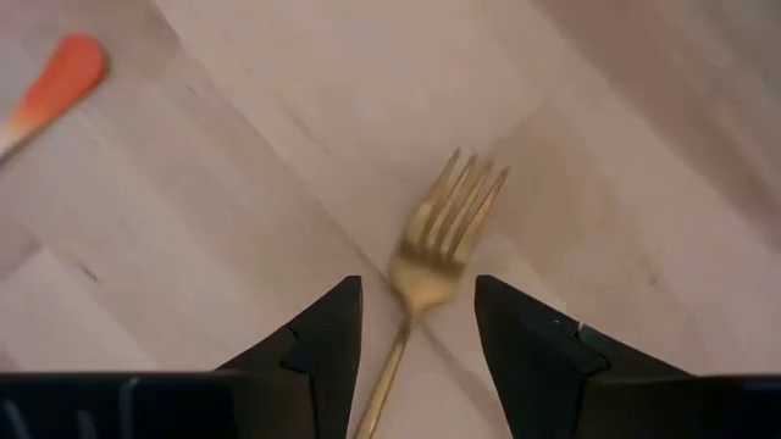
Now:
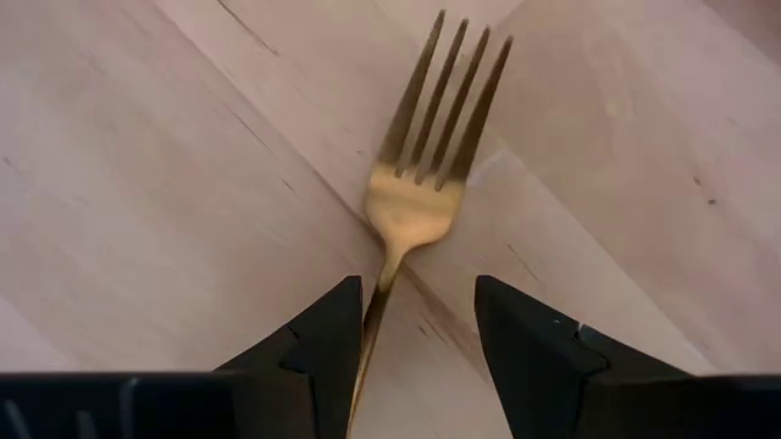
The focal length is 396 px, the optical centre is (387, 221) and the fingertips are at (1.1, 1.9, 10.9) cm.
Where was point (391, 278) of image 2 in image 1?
[408, 328]
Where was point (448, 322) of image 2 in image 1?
[452, 366]
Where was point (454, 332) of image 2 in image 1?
[459, 375]
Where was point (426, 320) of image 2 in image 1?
[436, 363]
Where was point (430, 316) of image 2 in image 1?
[440, 361]
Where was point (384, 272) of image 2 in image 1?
[403, 323]
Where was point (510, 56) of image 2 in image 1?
[508, 178]
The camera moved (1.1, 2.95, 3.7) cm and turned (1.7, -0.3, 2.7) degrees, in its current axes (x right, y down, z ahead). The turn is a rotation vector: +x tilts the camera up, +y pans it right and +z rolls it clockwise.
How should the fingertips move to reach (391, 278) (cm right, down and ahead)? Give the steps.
In image 1: (408, 328)
Lens distortion: small
Without the rotation = (408, 328) rotated by (-1.7, 0.3, -2.7) degrees = (416, 340)
Parallax in y = 340 − 278 = 62 px
Pixels from centre = 340 − 221 = 119 px
Depth = (focal length × move down − pixels from centre × move ahead) / parallax = (396 × 2.95 − 119 × 3.7) / 62 = (1168.2 − 440.3) / 62 = 727.9 / 62 = 11.7 cm
Right of the camera = (x − centre x) × depth / focal length = (391 − 387) × 11.7 / 396 = 0.1 cm
Down from the camera = (y − centre y) × depth / focal length = (278 − 221) × 11.7 / 396 = 1.7 cm
From the fingertips = (right, down, depth) − fingertips = (0.1, 1.7, 11.7) − (1.1, 1.9, 10.9) = (-1.0, -0.2, 0.8) cm
Is that point where the fingertips would close? maybe
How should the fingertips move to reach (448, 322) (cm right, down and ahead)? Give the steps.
In image 1: (452, 366)
Lens distortion: small
Without the rotation = (452, 366) rotated by (-1.7, 0.3, -2.7) degrees = (462, 376)
Parallax in y = 376 − 322 = 54 px
Pixels from centre = 376 − 221 = 155 px
Depth = (focal length × move down − pixels from centre × move ahead) / parallax = (396 × 2.95 − 155 × 3.7) / 54 = (1168.2 − 573.5) / 54 = 594.7 / 54 = 11.0 cm
Right of the camera = (x − centre x) × depth / focal length = (448 − 387) × 11.0 / 396 = 1.7 cm
Down from the camera = (y − centre y) × depth / focal length = (322 − 221) × 11.0 / 396 = 2.8 cm
From the fingertips = (right, down, depth) − fingertips = (1.7, 2.8, 11.0) − (1.1, 1.9, 10.9) = (0.6, 0.9, 0.1) cm
Is that point where the fingertips would close? yes
